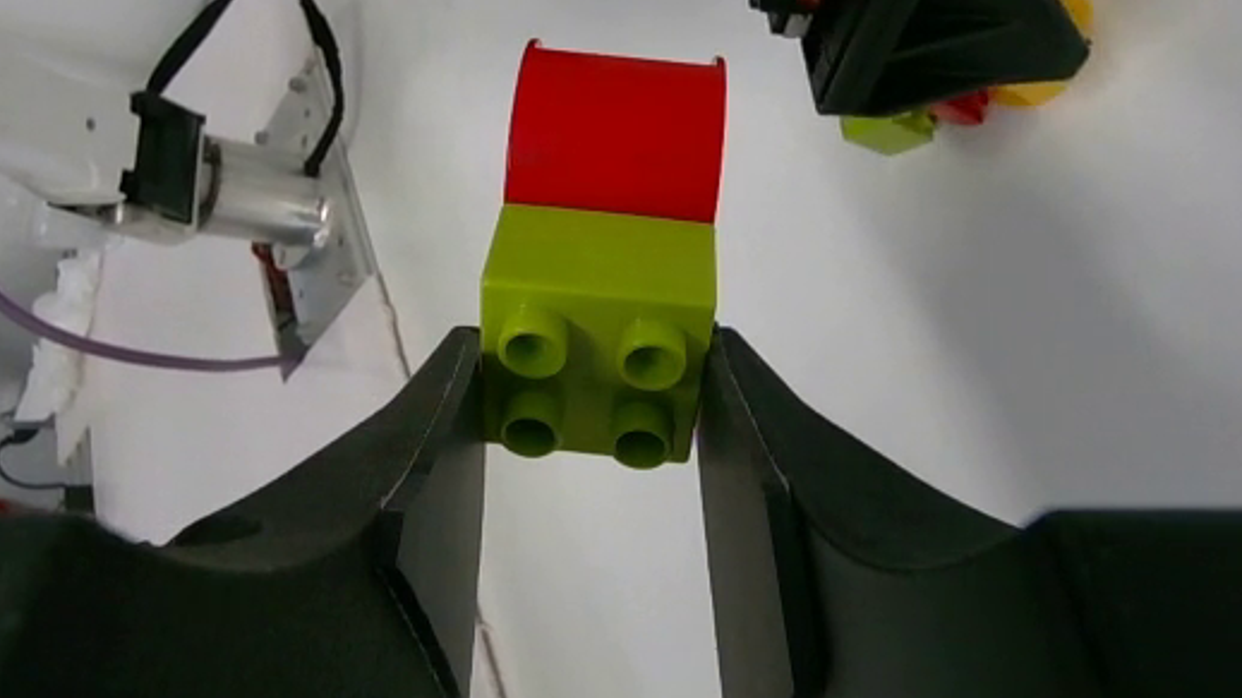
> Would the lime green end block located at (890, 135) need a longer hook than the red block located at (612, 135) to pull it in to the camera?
Yes.
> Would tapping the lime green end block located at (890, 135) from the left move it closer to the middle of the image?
No.
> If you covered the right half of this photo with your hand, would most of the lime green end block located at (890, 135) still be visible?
No.
